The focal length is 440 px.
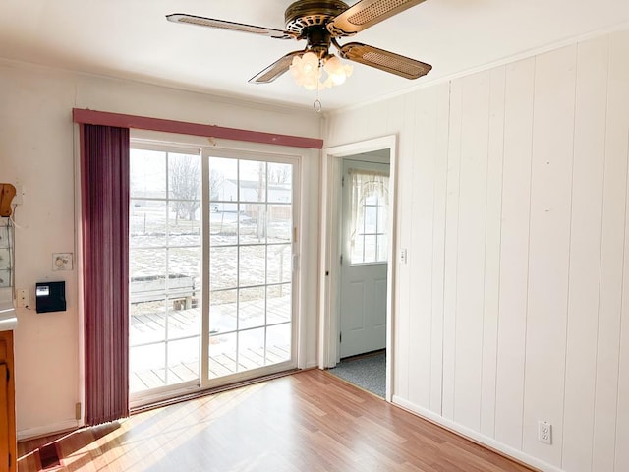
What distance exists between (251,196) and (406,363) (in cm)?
183

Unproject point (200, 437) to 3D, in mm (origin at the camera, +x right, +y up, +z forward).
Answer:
(-725, -1284, 2820)

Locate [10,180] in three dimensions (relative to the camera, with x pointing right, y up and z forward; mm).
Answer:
(-1898, 347, 2756)

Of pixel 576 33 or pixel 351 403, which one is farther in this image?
pixel 351 403

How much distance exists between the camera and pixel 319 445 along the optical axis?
2750 millimetres

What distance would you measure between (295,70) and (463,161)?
5.16 ft

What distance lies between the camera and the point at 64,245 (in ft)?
9.57

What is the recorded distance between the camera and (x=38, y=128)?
2.82m

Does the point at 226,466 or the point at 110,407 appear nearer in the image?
the point at 226,466

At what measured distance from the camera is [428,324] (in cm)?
315

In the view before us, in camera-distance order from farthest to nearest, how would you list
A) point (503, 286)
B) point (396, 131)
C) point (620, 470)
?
point (396, 131)
point (503, 286)
point (620, 470)

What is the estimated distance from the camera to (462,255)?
114 inches

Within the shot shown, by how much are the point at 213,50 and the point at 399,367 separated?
255 cm

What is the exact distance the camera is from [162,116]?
10.7ft

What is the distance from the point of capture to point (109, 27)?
222cm

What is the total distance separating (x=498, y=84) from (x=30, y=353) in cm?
339

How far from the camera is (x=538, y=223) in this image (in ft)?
8.21

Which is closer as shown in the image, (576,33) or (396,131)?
(576,33)

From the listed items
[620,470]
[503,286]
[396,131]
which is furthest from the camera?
[396,131]

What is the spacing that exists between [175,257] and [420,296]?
1866mm

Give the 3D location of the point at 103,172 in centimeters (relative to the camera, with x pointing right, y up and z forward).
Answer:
(-141, 42, 295)

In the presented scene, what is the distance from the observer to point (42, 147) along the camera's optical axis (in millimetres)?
2836

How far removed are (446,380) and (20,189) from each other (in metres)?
3.05
